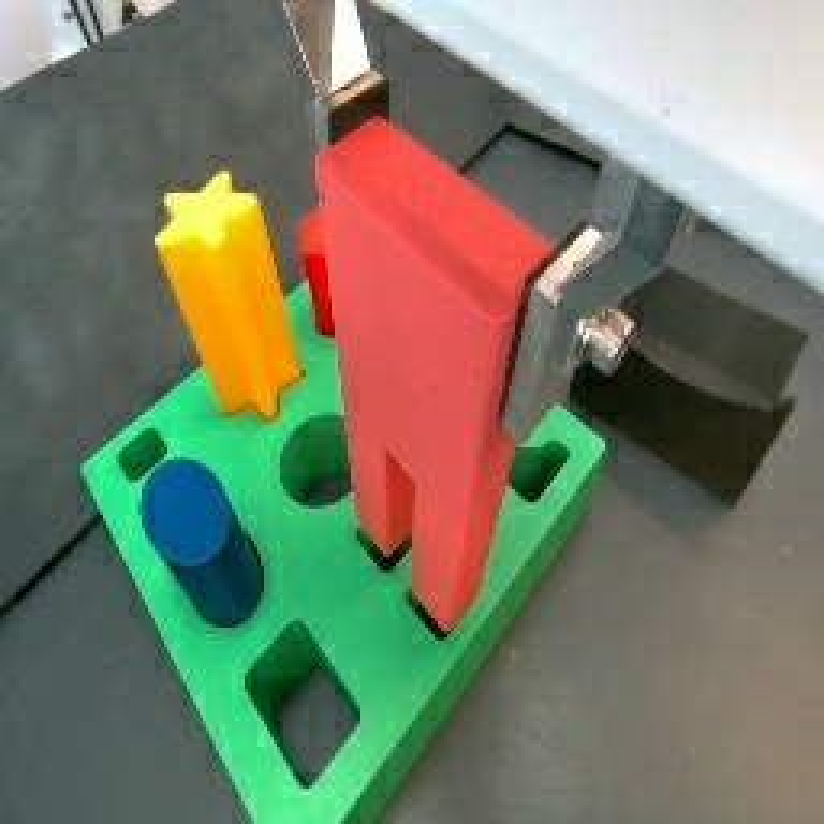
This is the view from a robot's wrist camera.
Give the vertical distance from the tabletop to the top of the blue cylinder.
approx. 10.0 centimeters
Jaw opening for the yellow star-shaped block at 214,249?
approx. 4.9 centimeters
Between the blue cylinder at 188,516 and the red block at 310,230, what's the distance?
approx. 16.6 centimeters
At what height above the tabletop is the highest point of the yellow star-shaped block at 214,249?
approx. 15.0 centimeters
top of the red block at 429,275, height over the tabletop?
approx. 21.8 centimeters
